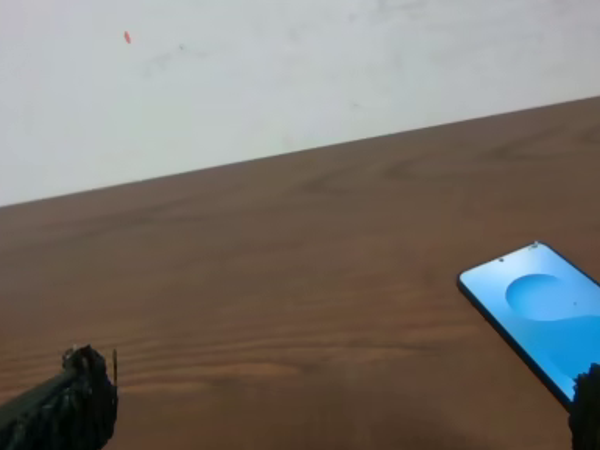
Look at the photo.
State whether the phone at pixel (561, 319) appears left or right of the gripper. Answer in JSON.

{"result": "right"}

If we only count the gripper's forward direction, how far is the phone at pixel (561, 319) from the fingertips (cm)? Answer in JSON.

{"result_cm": 17.7}

